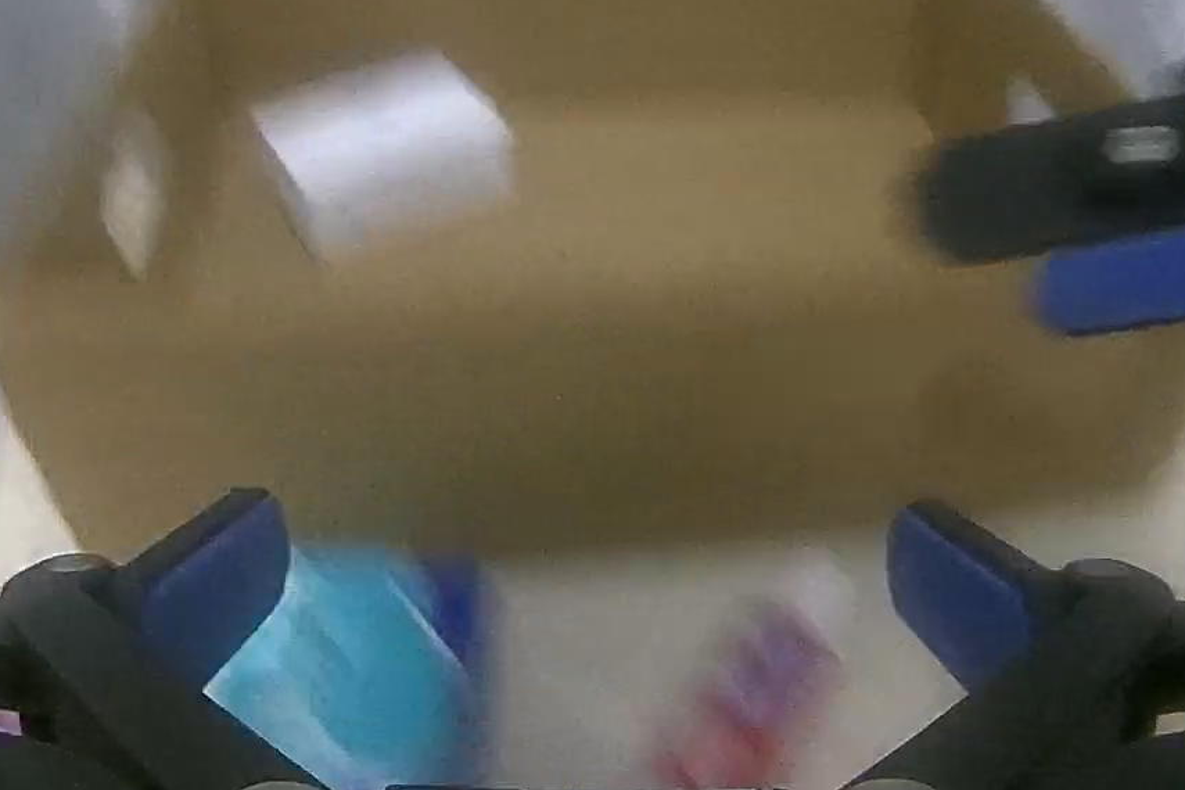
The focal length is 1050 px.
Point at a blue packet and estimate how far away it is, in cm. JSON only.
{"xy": [348, 668], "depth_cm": 22.1}
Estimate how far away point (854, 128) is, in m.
0.489
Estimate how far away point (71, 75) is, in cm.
62.8
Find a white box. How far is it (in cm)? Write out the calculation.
Pixel: (384, 160)
Opposite edges: (280, 187), (494, 108)
Span in the image = √((494 - 280)² + (187 - 108)²) = 228 px
Real span ≈ 9.7 cm
Distance from the camera = focal length · real span / span in the image = 1050 · 9.7 / 228 = 44.7 cm
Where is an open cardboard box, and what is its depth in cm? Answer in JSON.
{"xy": [585, 374], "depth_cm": 25.1}
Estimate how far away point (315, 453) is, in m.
0.262
